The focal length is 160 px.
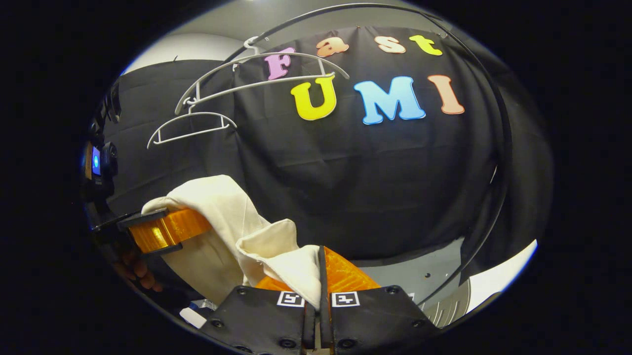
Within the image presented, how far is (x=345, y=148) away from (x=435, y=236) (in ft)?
2.895

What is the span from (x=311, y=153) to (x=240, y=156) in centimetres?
54.8

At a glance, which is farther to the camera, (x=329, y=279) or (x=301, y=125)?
(x=301, y=125)

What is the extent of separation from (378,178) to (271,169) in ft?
2.068

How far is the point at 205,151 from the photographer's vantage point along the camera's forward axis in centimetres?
77.6

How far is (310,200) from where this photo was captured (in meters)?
0.907

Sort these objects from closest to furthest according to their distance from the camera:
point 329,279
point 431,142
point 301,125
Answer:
point 329,279
point 431,142
point 301,125

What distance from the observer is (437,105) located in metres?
0.559

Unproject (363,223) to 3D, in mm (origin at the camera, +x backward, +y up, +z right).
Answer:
(-853, -277, 269)

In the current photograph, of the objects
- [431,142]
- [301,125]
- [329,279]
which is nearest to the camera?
[329,279]

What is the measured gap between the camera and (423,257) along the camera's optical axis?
0.778 meters

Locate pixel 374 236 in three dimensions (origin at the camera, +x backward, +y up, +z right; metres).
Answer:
(-0.858, -0.383, 0.348)

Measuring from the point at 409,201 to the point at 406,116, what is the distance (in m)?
0.513

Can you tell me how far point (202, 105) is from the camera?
749 mm

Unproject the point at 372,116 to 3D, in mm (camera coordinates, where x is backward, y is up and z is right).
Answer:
(-712, 380, 282)

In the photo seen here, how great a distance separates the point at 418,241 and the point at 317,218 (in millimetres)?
701

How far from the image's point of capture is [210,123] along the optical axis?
811 millimetres

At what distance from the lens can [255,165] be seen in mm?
984

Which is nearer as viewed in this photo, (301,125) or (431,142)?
(431,142)

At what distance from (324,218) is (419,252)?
735 mm

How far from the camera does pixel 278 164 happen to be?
922mm

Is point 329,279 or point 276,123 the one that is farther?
point 276,123

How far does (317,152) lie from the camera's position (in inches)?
32.68
